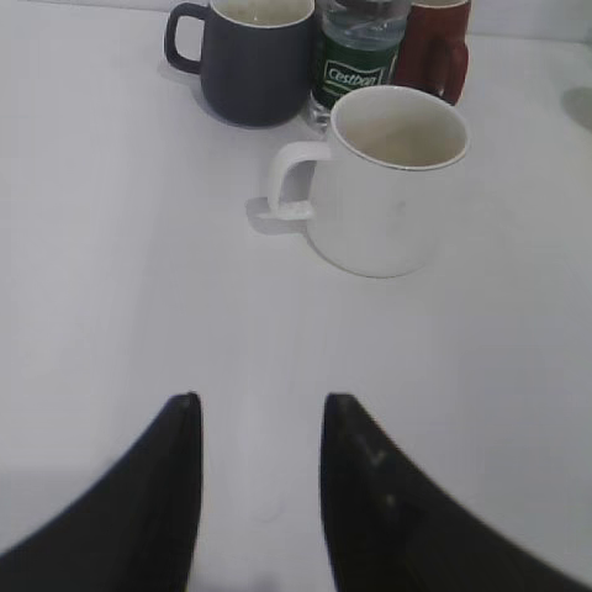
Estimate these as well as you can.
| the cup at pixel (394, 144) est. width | 86 millimetres |
